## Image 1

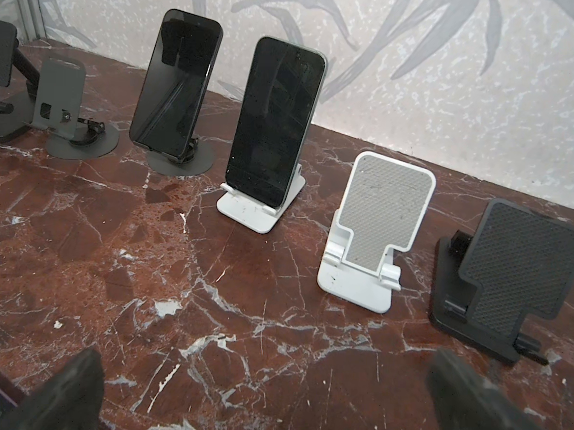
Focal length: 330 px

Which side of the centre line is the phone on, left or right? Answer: left
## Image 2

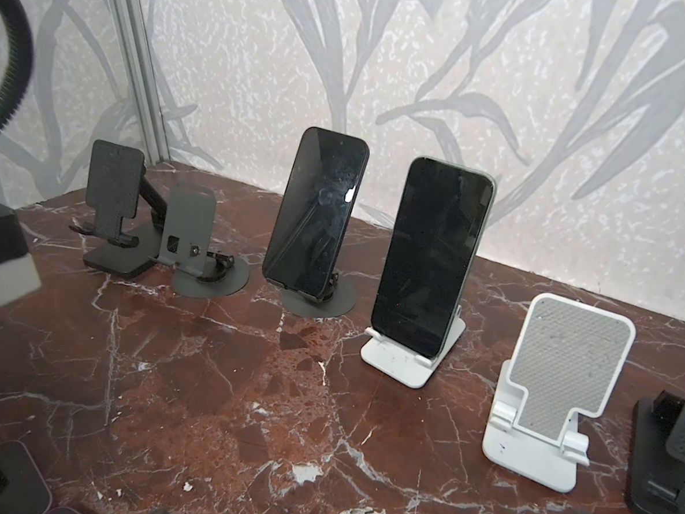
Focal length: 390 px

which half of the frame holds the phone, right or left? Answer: right
